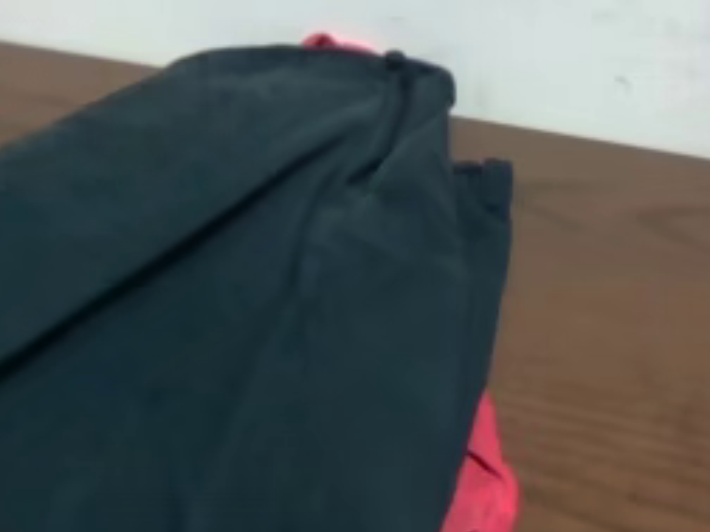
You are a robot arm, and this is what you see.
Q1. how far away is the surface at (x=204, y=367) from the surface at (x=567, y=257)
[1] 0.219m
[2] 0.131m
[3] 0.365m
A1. 1

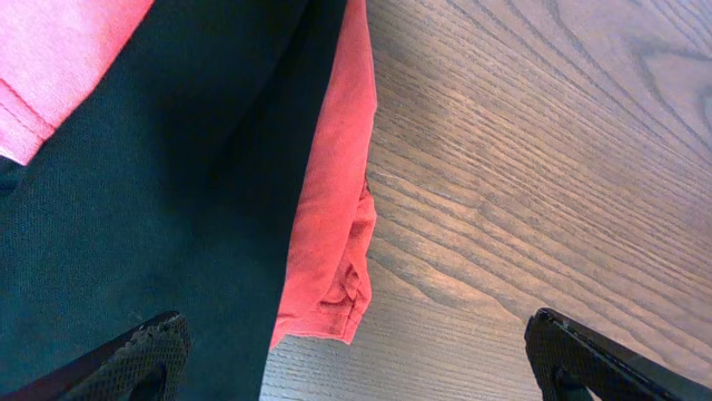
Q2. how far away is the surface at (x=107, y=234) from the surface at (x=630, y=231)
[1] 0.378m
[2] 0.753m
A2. 1

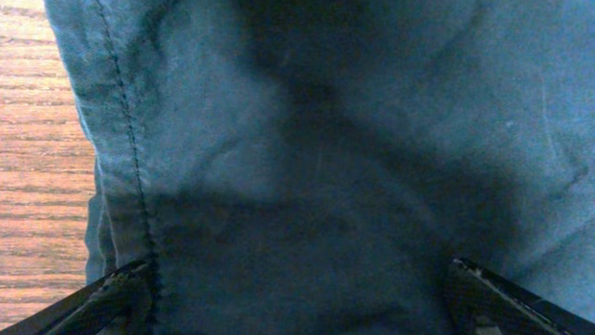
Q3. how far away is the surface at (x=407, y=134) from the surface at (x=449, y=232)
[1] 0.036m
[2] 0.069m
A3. 1

